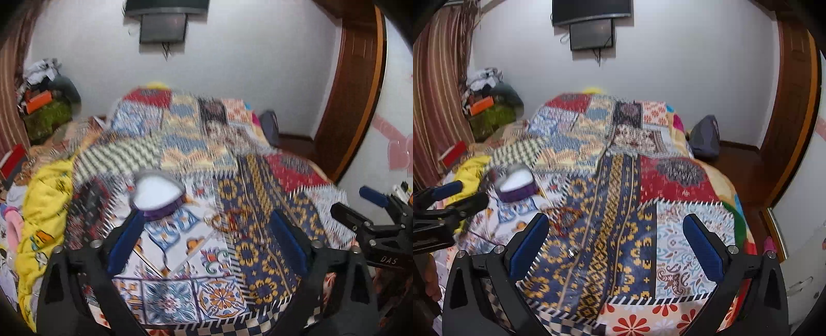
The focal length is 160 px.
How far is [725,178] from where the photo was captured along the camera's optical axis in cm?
34.9

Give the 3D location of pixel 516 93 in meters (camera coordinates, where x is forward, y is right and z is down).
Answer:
(1.381, -1.095, -0.862)

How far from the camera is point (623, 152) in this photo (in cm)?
40.3

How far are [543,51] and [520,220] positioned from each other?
1.677 m

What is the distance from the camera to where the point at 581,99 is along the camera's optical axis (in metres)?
0.808

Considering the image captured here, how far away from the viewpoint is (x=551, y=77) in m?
1.351

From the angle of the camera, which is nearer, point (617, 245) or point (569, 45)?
point (617, 245)

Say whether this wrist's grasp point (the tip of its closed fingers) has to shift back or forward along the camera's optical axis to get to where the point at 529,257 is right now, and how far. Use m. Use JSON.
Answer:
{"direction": "back", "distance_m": 0.056}

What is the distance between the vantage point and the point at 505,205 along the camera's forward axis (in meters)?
0.271

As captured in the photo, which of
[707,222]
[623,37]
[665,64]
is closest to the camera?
[707,222]

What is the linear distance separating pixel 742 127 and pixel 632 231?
198.6 centimetres

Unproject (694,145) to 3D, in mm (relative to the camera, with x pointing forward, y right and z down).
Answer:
(1336, 746, -234)

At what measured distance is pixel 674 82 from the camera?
126.5cm

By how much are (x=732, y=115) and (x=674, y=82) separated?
2.593ft

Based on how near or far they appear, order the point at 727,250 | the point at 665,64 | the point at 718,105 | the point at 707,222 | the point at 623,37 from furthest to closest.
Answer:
the point at 718,105, the point at 665,64, the point at 623,37, the point at 707,222, the point at 727,250

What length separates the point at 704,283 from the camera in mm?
137

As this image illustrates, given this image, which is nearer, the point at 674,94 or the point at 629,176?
the point at 629,176

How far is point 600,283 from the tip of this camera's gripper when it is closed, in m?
0.121

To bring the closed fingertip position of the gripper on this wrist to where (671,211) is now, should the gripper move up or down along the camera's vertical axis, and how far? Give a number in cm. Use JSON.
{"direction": "down", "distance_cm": 2.5}

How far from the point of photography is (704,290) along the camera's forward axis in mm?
130

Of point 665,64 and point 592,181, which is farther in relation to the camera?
point 665,64

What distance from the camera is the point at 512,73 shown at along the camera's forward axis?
4.237 ft

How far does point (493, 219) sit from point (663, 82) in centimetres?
157.3

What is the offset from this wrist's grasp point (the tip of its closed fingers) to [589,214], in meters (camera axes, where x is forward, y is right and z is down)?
(0.152, -0.047, 0.043)

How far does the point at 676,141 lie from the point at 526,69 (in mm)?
1680

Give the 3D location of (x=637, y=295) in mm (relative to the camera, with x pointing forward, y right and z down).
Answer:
(142, 27, 143)

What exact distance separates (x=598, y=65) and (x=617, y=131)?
1.014m
